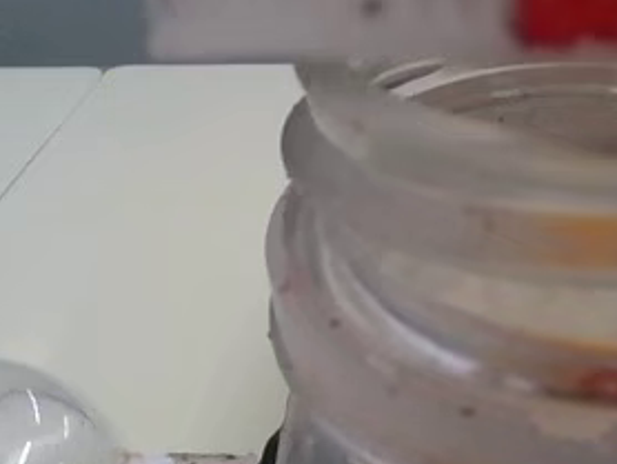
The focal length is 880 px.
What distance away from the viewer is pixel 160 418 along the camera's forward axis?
28.7 centimetres

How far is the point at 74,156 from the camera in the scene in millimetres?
483

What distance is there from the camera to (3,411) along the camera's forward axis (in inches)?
9.83

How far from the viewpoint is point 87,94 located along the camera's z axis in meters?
0.56

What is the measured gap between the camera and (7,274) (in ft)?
1.28

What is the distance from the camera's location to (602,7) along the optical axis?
0.277 feet

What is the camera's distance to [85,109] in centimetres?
53.6

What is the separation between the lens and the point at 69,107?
0.54 m
